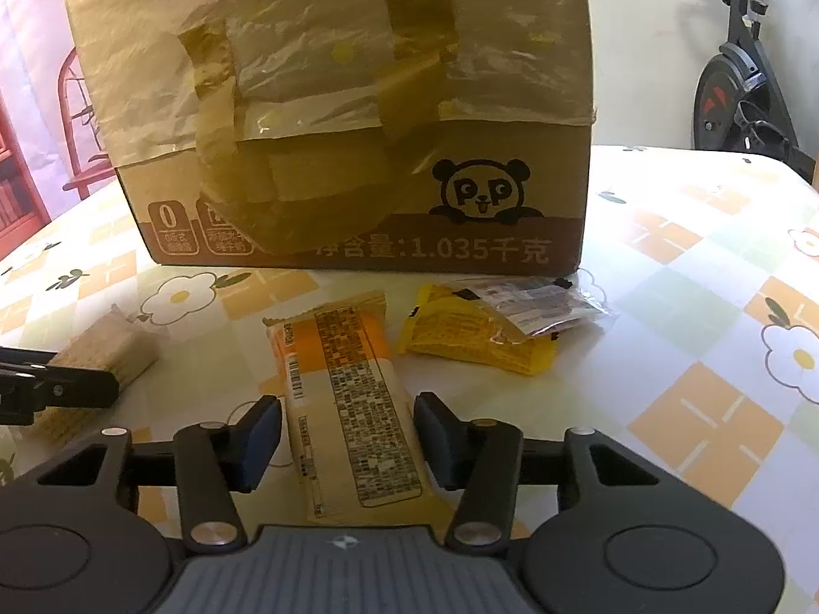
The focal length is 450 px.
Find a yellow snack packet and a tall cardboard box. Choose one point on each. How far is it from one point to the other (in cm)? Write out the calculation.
Yellow snack packet: at (356, 453), depth: about 11.6 cm
Tall cardboard box: at (317, 82), depth: about 19.2 cm
Offset across the image: about 14.3 cm
Depth offset = 19.2 - 11.6 = 7.6 cm
Distance = sqrt(offset across the image^2 + depth offset^2) = sqrt(14.3^2 + 7.6^2) = 16.2 cm
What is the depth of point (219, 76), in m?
0.20
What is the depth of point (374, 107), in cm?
18.7
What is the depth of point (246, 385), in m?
0.20
